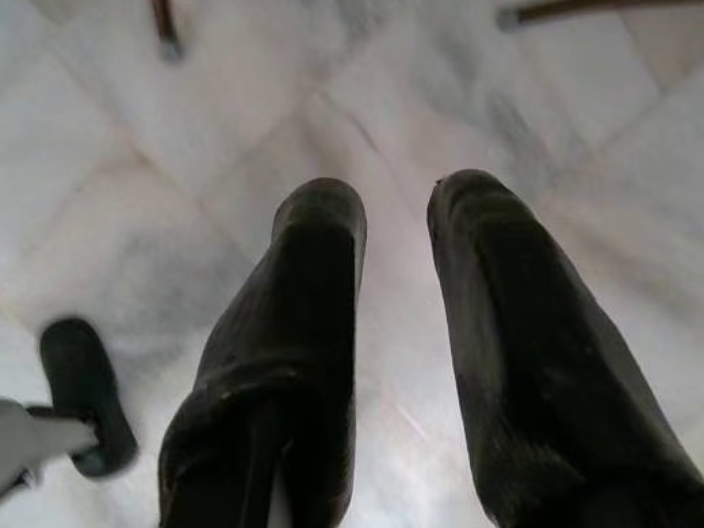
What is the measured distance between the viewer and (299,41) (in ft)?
2.207

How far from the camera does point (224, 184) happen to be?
67.6 cm

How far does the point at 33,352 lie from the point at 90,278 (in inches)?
4.43

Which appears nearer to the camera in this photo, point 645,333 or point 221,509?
point 221,509

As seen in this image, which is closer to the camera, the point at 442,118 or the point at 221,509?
the point at 221,509

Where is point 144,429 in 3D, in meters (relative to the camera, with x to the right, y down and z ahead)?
(-0.250, 0.200, 0.676)

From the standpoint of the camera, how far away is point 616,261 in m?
0.666

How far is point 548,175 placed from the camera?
667mm

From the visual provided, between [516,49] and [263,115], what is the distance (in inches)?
12.95

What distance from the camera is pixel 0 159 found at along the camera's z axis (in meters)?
0.681

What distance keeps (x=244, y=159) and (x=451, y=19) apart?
31.3 centimetres

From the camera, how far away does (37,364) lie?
68.0 centimetres

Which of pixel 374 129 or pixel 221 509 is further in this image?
pixel 374 129

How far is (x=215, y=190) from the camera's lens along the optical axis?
676mm

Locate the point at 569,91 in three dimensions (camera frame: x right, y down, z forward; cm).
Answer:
(27.5, -21.8, 66.6)

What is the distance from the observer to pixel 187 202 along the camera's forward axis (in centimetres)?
67.6

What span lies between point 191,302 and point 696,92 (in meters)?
0.691

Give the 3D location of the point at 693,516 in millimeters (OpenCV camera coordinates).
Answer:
(48, 35, 74)

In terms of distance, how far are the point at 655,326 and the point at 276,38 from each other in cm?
59.7

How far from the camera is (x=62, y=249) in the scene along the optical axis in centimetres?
67.9

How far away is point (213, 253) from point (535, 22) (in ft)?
1.624
